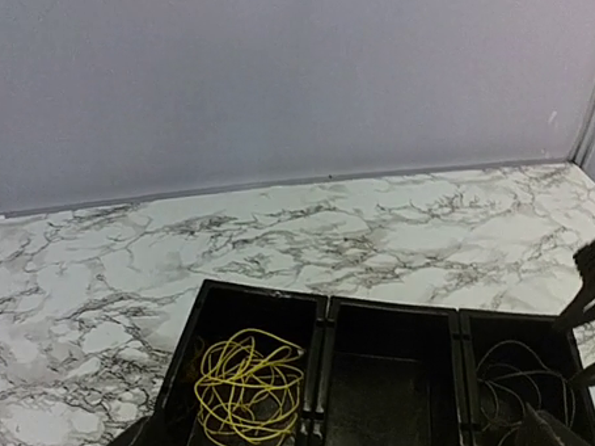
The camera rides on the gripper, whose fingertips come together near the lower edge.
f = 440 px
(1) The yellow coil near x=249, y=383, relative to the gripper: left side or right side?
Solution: left
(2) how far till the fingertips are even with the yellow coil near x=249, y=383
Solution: 21.2 cm
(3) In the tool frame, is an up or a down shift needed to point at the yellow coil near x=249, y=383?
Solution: down
